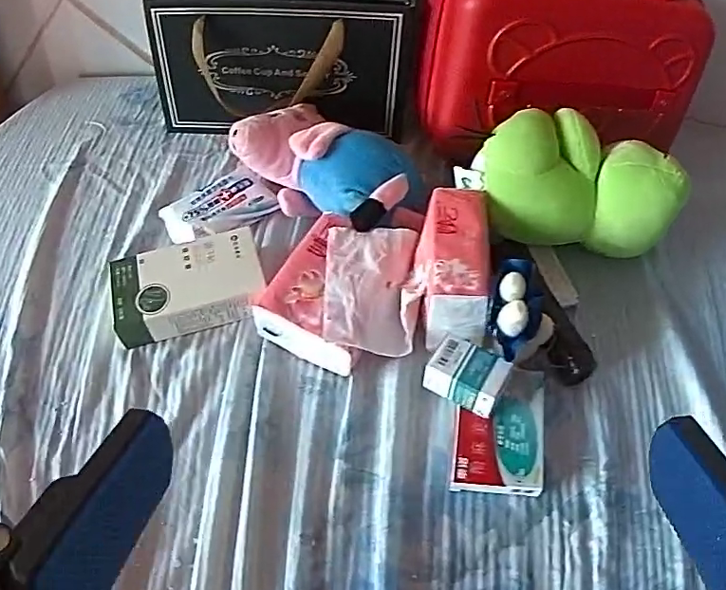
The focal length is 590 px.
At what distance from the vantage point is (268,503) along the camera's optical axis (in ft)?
1.363

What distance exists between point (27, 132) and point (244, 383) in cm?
47.6

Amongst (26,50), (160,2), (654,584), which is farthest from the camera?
(26,50)

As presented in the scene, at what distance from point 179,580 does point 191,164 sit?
0.433 meters

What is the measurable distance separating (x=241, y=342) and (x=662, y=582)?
400 mm

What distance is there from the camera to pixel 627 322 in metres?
0.517

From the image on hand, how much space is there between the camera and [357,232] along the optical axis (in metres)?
0.497

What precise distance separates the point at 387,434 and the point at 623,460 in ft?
0.650

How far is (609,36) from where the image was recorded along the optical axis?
18.29 inches

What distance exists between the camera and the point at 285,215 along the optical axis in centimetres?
57.6

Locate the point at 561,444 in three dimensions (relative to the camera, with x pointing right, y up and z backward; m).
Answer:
(0.159, -0.124, -0.447)

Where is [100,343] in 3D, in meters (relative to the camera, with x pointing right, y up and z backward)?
(-0.236, -0.047, -0.487)

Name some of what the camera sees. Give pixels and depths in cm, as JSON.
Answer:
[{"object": "red suitcase", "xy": [565, 50], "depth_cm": 47.7}, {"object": "black gift box", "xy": [280, 55], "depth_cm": 55.6}, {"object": "red-green pack", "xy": [498, 449], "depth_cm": 42.7}, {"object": "pink-and-blue pig plush", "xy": [327, 169], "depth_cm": 51.3}, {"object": "green frog plush", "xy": [574, 183], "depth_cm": 48.1}]

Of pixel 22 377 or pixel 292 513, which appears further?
pixel 22 377

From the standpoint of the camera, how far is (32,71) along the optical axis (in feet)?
2.399

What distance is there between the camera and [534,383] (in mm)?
459

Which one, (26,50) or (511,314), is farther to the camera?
(26,50)

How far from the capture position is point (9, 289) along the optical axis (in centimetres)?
51.4
